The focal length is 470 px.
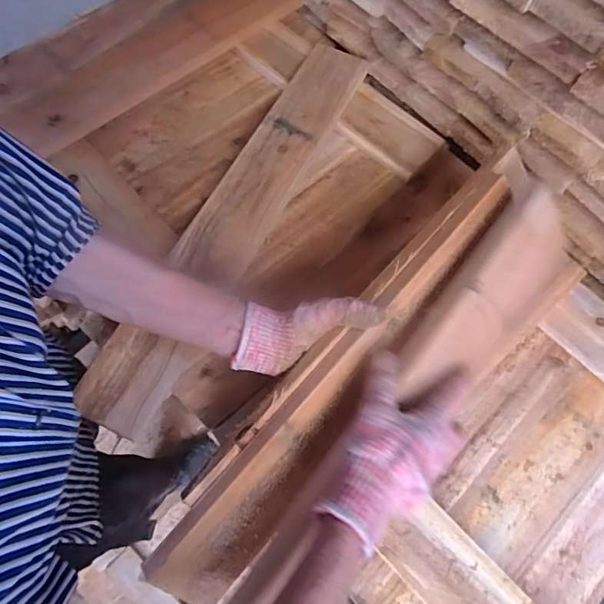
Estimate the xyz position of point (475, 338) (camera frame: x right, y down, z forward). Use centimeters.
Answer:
(16.7, 3.5, 45.2)

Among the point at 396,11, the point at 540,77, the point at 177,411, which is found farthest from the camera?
the point at 177,411

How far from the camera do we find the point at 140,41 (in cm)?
65.8

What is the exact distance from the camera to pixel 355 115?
0.65m

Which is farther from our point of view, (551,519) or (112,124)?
(112,124)

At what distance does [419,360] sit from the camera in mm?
421

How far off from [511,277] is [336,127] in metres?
0.33

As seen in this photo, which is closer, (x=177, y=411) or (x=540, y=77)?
(x=540, y=77)

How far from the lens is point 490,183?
1.589 feet

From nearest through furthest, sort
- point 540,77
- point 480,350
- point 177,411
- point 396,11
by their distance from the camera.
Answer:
point 480,350 → point 540,77 → point 396,11 → point 177,411

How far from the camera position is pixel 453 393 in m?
0.41

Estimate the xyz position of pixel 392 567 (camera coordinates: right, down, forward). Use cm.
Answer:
(9.7, 28.4, 50.1)

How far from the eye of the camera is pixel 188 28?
0.67 meters

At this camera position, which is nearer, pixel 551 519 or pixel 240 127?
pixel 551 519

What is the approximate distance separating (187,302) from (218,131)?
33.1 cm

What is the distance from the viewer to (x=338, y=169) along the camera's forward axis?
63.9 cm

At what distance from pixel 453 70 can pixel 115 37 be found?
1.532 ft

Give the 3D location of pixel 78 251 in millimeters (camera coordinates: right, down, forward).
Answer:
(-179, -40, 376)

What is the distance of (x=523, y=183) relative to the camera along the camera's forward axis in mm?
528

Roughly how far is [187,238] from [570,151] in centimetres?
45.3

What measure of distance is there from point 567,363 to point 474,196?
0.896 feet

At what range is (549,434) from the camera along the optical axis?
1.860ft

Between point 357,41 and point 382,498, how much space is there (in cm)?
60.8
